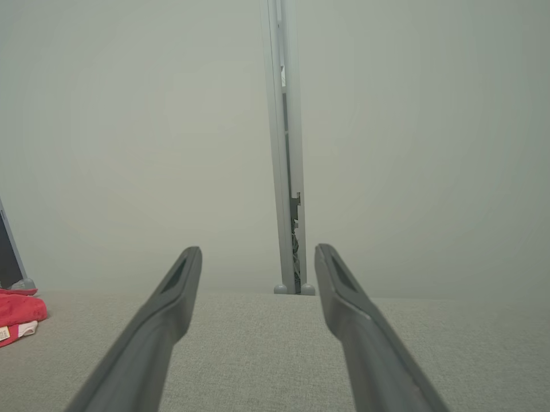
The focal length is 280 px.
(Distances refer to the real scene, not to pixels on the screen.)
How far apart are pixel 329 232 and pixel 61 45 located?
0.855 m

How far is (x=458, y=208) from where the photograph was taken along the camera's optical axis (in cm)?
64.1

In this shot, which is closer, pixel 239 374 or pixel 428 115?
pixel 239 374

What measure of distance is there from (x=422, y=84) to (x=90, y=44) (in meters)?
0.794

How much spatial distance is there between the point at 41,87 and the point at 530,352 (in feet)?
3.754

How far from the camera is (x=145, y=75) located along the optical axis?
26.64 inches

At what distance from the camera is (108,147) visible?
745mm

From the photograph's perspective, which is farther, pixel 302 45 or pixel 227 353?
pixel 302 45

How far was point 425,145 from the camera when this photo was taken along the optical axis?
62.0 cm

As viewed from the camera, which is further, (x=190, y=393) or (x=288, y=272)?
(x=288, y=272)

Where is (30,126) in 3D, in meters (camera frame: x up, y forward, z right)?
(0.236, 0.766, -0.720)

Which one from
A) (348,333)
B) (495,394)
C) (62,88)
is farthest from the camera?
(62,88)

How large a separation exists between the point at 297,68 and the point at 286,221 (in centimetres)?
35.8

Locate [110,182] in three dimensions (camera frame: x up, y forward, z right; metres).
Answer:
(0.066, 0.772, -0.467)

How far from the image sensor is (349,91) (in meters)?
0.621

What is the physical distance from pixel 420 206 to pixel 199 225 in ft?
1.787

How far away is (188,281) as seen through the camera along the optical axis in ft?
0.287

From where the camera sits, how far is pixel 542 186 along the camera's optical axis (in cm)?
59.6

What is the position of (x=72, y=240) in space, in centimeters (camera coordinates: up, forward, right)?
(-10.9, 84.8, -64.3)

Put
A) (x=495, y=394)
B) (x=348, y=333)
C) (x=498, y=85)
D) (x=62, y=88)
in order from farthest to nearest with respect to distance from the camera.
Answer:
1. (x=62, y=88)
2. (x=498, y=85)
3. (x=495, y=394)
4. (x=348, y=333)

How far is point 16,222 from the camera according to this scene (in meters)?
0.871

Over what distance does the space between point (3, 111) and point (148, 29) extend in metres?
0.547

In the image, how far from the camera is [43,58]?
706mm
